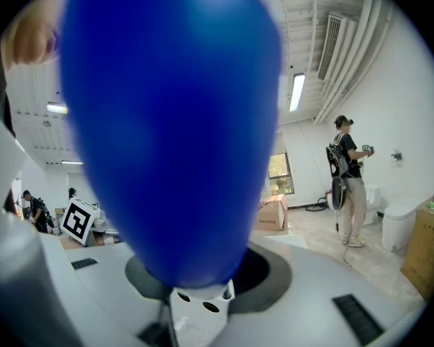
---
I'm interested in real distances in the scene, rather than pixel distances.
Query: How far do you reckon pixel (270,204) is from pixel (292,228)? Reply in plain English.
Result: The distance is about 0.7 m.
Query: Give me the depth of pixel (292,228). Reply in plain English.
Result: I'd say 2.0 m.
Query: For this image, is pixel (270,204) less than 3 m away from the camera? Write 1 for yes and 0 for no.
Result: 1
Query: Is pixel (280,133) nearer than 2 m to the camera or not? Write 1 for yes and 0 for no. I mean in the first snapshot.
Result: 0
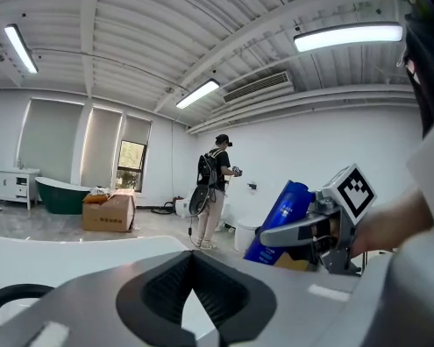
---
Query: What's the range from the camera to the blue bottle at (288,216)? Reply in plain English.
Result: Around 0.2 m.
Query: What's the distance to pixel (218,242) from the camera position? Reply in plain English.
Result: I'd say 2.2 m.
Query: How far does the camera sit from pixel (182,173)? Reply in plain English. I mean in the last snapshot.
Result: Estimated at 4.1 m.
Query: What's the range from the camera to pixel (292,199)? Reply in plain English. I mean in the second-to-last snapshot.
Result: Roughly 3.2 m.
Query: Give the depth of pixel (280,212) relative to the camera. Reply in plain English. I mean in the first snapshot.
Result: 2.0 m, roughly.
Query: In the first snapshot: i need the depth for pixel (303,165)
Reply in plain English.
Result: I'd say 3.1 m.
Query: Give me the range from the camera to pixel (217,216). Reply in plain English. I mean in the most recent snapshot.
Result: Roughly 1.9 m from the viewpoint.
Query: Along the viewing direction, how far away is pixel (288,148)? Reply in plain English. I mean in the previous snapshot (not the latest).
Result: The depth is 3.3 m.
